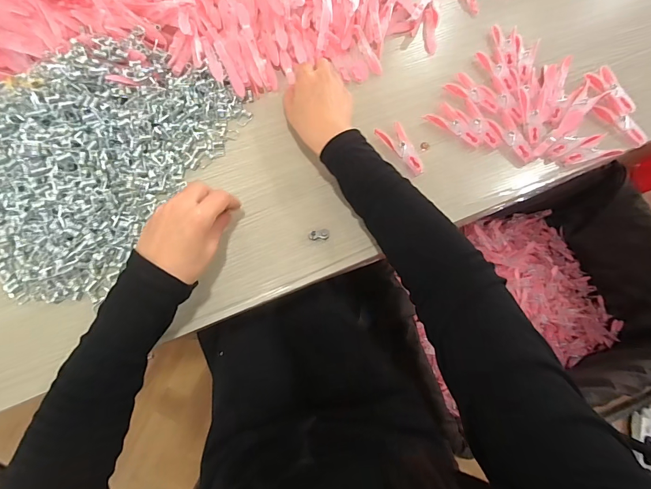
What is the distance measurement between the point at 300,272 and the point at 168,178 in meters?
0.19

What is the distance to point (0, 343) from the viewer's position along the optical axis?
1.191 feet

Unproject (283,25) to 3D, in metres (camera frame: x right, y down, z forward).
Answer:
(-0.058, -0.297, 0.467)

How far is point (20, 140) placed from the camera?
14.88 inches

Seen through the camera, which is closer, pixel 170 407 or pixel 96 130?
pixel 96 130

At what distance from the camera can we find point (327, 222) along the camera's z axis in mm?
423

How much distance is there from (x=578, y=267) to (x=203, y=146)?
106.6cm

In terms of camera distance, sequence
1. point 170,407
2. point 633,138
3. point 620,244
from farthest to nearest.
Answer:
1. point 170,407
2. point 620,244
3. point 633,138

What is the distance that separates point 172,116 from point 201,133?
0.04 m

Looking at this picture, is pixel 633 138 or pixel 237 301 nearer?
pixel 237 301

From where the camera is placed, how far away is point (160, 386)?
3.332 ft

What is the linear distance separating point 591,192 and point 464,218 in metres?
0.74

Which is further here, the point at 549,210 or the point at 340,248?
the point at 549,210

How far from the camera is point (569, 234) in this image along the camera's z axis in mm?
1033

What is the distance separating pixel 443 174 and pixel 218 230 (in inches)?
11.04

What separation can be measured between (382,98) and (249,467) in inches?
20.07

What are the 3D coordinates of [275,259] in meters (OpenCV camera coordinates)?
(-0.059, 0.016, 0.410)

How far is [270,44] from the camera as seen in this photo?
468 millimetres

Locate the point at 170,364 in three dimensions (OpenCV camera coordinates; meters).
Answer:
(-0.461, 0.353, 1.046)

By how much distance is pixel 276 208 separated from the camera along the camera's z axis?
42.8 centimetres

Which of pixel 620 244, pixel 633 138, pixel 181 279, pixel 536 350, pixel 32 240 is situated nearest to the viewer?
pixel 536 350

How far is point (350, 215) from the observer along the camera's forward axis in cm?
42.6

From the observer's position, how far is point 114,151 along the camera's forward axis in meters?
0.40
